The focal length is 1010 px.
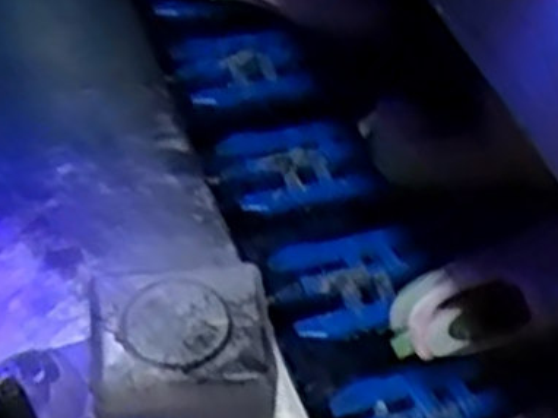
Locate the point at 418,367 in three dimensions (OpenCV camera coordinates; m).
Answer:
(0.109, 0.123, 0.781)

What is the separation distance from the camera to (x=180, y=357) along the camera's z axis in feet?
2.001

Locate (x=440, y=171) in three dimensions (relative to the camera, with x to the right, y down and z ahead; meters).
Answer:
(0.142, -0.033, 0.898)

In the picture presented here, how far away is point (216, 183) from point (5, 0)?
1.230ft

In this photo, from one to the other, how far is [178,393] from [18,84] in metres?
0.489

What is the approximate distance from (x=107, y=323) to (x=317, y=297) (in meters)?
0.243

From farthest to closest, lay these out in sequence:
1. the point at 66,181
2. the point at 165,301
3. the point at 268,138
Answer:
the point at 268,138 → the point at 66,181 → the point at 165,301

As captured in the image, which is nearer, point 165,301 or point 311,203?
point 165,301

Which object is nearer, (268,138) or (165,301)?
(165,301)

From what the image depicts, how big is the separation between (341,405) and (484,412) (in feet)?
0.368

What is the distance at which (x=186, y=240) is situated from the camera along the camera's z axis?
31.94 inches

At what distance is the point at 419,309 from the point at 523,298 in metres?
0.077

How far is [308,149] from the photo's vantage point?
923 millimetres

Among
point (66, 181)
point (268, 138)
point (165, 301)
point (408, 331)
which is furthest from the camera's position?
point (268, 138)

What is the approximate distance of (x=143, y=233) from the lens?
0.815 m

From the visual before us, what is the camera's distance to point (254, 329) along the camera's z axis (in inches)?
24.66

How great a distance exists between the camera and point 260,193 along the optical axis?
893 mm

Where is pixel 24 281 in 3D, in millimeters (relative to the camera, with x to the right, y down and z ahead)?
(-195, 56, 774)

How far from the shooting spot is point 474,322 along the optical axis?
0.764 meters

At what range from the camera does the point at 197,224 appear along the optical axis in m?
0.821

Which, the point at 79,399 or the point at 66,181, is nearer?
the point at 79,399

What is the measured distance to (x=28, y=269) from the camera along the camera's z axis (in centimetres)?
78.2

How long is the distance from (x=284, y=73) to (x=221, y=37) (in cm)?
8.4
